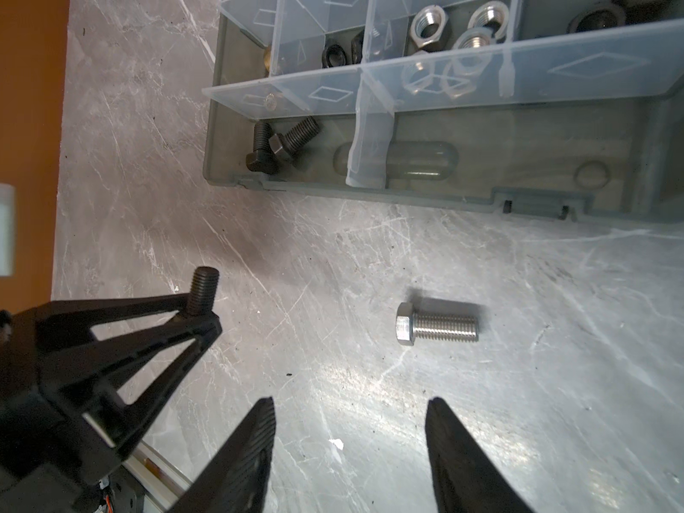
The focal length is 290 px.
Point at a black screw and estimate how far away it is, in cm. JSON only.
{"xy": [206, 275], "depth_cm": 18.4}
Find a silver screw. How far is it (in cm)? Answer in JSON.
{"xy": [457, 328], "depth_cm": 17.7}
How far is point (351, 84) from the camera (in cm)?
18.0
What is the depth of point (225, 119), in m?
0.252
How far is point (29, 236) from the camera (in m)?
0.515
